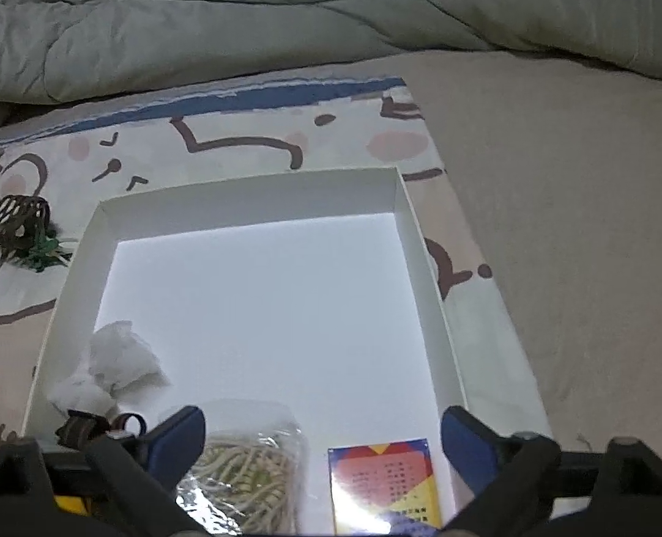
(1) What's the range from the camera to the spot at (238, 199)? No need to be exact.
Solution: 386mm
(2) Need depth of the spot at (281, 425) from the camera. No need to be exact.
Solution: 257mm
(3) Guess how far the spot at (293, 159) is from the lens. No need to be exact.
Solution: 464mm
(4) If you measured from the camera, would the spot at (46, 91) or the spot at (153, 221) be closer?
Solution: the spot at (153, 221)
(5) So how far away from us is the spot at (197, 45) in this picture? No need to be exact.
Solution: 604mm
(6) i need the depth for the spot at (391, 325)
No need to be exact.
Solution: 326mm
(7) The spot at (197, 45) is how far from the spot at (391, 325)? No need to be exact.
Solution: 527mm
